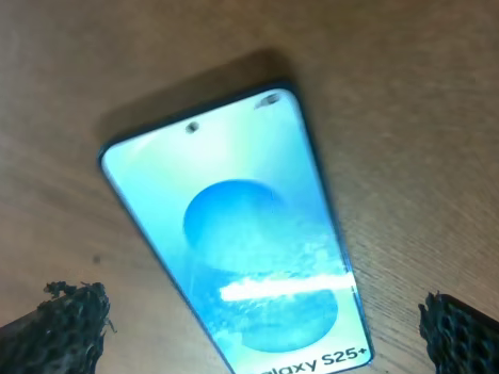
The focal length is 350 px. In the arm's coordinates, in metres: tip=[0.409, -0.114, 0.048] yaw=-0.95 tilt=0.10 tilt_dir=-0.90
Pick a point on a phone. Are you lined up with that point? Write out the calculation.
Phone: pixel (212, 175)
Where the gripper would land: (258, 220)
Gap right in the image ≈ -0.016 m
Gap up in the image ≈ 0.020 m
Image right, in the arm's axes = (cos(yaw), sin(yaw)) = (cos(-0.95), sin(-0.95)) = (0.582, -0.813)
Image up, in the arm's axes = (-sin(yaw), cos(yaw)) = (0.813, 0.582)
Move = gap right · image right + gap up · image up = -0.016 · (0.582, -0.813) + 0.020 · (0.813, 0.582) = (0.007, 0.025) m
Target = tip + move = (0.409, -0.114) + (0.007, 0.025) = (0.416, -0.089) m
Distance to move = √(0.007² + 0.025²) = 0.026 m
Lined up (within 0.02 m)? 0.026 ≥ 0.02, so no
